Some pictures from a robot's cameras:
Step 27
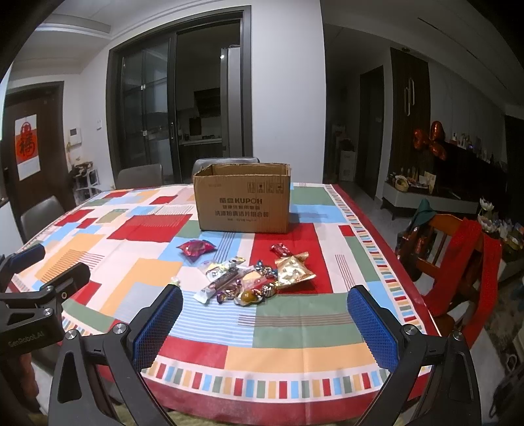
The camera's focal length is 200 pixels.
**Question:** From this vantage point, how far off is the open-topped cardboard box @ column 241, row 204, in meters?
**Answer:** 0.48

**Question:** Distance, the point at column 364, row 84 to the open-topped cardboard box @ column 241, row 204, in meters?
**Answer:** 3.64

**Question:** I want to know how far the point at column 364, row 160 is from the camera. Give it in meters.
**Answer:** 3.12

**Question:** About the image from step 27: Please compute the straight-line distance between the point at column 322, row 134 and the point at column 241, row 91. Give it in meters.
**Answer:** 0.77

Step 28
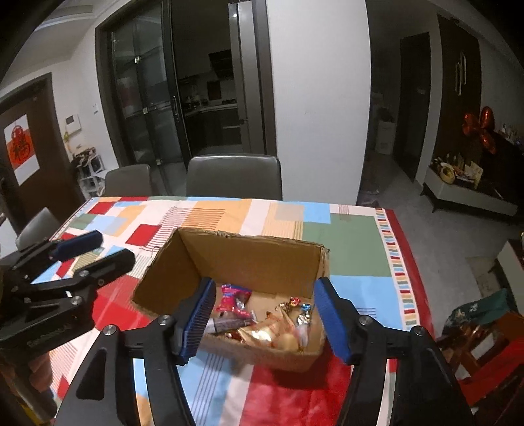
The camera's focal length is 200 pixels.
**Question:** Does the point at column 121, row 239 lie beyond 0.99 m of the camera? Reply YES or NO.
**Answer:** NO

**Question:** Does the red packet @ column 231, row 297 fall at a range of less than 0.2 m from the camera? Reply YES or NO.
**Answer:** NO

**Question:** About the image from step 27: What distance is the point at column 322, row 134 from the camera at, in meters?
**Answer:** 1.48

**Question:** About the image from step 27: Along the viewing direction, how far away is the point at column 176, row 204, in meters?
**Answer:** 0.71

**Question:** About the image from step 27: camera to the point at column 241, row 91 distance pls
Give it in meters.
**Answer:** 1.42

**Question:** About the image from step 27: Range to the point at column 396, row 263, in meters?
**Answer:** 0.38

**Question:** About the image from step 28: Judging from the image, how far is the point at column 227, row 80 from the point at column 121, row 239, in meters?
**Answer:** 3.55

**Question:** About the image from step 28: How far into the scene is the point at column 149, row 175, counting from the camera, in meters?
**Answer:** 0.74

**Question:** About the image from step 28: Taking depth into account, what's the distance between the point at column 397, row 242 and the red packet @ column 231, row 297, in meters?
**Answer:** 0.43

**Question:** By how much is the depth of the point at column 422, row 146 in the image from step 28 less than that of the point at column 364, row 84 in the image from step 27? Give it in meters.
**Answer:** 0.76

